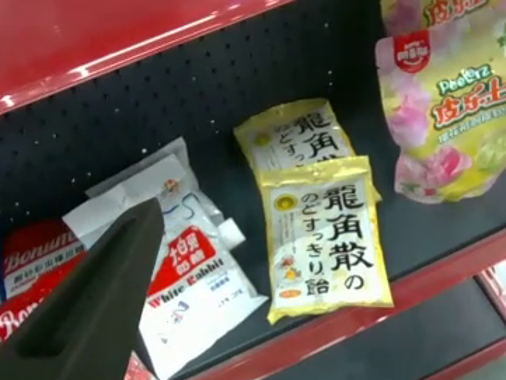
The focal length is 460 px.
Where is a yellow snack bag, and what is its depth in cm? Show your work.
Location: (327, 258)
Endpoints: (268, 246), (377, 230)
Span in the image = sqrt((377 - 268)**2 + (246 - 230)**2) = 110 px
Actual span ~ 12.2 cm
Depth = focal length * actual span / span in the image = 460 * 12.2 / 110 = 51.0 cm
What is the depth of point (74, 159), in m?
0.55
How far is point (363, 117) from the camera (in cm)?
60.6
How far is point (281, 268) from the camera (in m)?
0.49
